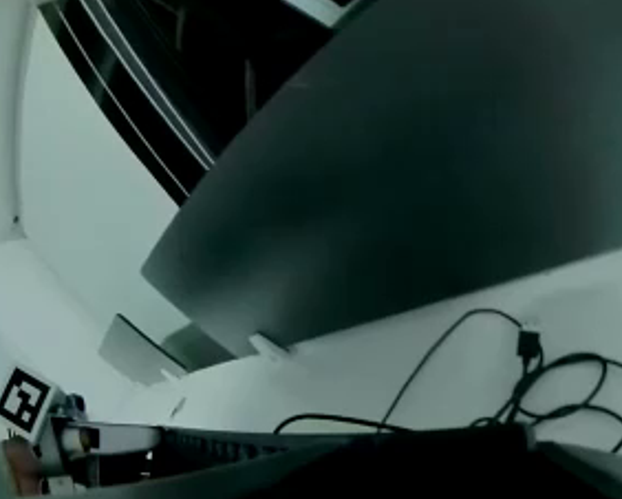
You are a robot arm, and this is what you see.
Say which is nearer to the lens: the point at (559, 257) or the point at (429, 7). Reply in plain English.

The point at (429, 7), it seems.

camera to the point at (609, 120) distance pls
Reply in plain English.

I'd estimate 14.4 cm.

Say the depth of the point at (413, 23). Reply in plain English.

I'd estimate 18.1 cm.

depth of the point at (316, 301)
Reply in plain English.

It's about 42.4 cm away.

